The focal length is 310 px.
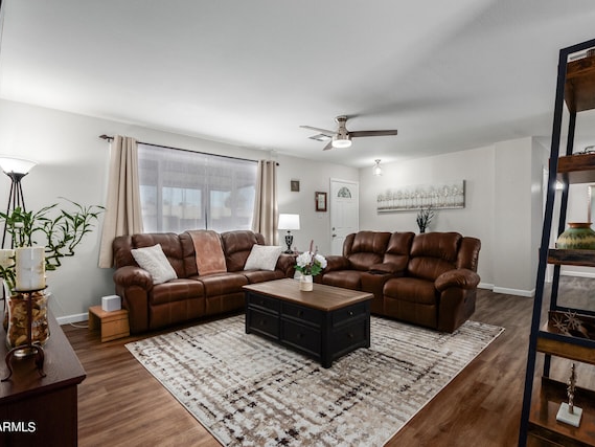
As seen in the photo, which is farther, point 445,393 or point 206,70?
point 206,70

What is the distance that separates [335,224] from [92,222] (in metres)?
4.60

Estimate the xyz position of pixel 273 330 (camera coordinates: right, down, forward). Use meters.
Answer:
(-0.23, 1.03, 2.98)

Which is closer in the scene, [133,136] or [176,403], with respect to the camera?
[176,403]

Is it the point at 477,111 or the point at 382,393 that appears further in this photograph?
the point at 477,111

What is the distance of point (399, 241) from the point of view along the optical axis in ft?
14.3

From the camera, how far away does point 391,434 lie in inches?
68.3

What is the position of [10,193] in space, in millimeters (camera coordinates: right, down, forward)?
(-2996, -317, 3232)

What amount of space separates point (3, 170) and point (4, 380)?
2.95m

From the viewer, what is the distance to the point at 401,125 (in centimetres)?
428

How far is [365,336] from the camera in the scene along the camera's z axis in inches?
114

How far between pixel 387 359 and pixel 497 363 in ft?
2.97

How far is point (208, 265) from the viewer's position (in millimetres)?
4318

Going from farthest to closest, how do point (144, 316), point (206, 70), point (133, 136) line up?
point (133, 136), point (144, 316), point (206, 70)

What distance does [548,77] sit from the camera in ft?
9.31

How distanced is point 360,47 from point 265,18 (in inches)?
30.2

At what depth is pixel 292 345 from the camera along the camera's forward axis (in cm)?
279

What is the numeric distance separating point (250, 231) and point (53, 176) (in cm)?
262

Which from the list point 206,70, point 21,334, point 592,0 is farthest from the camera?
point 206,70

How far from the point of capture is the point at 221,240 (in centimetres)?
471

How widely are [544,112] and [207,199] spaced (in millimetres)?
4621

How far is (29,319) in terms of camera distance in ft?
3.52

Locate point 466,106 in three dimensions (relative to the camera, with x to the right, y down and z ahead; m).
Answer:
(1.95, -1.35, 3.58)
